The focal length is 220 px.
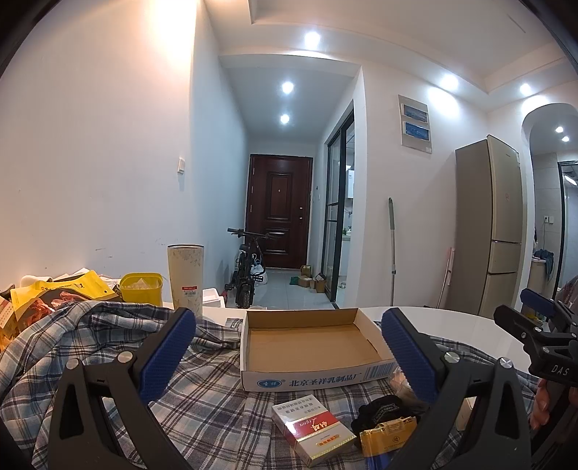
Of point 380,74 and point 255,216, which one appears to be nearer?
point 380,74

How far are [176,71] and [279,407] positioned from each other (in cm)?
145.5

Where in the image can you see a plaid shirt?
(107, 348)

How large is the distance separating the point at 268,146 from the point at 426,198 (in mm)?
3259

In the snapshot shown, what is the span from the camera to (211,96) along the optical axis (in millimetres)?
1529

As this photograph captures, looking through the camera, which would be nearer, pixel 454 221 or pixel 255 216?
pixel 454 221

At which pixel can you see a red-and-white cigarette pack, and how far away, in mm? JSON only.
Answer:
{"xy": [313, 432], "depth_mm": 159}

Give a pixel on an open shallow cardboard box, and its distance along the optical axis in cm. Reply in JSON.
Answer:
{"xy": [311, 344], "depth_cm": 37.0}

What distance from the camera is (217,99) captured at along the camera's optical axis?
5.590 feet

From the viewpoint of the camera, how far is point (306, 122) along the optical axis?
305.8 cm

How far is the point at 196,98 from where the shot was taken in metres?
1.256

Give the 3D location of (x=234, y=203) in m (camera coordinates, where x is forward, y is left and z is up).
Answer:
(3.147, 0.780, 0.454)

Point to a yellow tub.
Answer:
(141, 286)

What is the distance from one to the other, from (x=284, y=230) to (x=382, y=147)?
291.1 cm

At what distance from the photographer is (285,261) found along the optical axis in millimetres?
4287

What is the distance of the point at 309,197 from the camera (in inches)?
167.10

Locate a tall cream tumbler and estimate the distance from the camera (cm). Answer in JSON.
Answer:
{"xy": [186, 277], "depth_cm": 41.7}

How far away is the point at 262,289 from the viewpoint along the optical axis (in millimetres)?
3039

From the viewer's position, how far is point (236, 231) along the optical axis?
80.71 inches

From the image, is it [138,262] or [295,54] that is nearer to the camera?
[138,262]

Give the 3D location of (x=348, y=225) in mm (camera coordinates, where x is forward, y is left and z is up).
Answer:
(2615, -709, 120)

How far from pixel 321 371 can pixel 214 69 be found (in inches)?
81.78

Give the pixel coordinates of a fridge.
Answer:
(489, 224)
